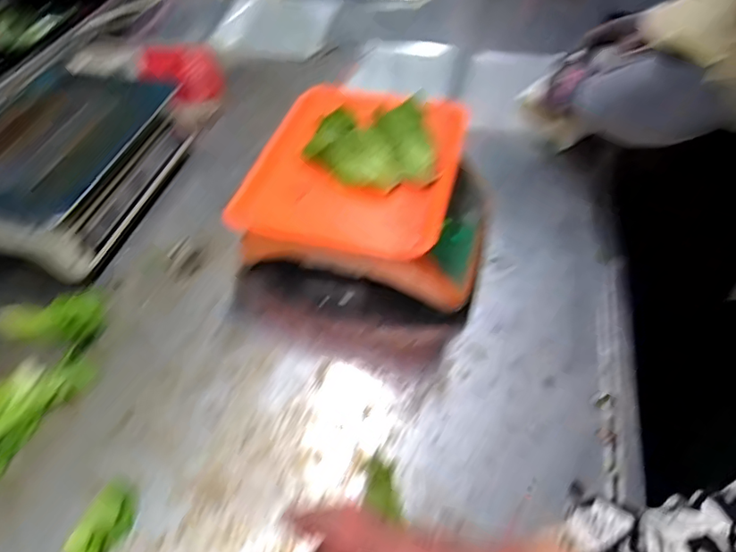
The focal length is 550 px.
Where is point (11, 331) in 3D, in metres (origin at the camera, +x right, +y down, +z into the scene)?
(-0.428, 0.067, 0.643)

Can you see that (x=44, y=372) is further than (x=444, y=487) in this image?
Yes

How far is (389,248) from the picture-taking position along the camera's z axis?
1.998 ft

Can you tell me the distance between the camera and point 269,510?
52.2cm

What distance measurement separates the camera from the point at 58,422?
1.841 feet

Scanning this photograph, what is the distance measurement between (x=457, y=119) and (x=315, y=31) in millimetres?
770

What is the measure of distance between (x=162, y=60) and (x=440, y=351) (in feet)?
2.680

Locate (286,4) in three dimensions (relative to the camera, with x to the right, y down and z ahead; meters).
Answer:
(-0.207, -0.688, 1.392)

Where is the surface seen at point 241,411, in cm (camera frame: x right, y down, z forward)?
(-13.2, 14.1, 57.4)

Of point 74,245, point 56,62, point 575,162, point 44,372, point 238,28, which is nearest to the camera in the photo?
point 44,372

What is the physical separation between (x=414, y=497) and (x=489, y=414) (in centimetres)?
12.3

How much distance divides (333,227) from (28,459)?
1.299ft

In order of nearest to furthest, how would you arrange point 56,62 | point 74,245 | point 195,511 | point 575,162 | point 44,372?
point 195,511, point 44,372, point 74,245, point 575,162, point 56,62

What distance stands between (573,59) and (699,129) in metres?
0.394

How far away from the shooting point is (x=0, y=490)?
1.707 ft

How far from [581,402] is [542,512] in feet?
0.439

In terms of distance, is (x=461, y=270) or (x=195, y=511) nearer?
(x=195, y=511)

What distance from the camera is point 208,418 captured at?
1.853 ft

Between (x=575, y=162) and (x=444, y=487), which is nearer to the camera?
(x=444, y=487)

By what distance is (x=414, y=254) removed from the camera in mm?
576

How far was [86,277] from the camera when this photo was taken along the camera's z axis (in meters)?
0.687

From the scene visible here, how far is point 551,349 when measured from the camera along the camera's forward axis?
0.656 meters

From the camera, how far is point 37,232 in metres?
0.654
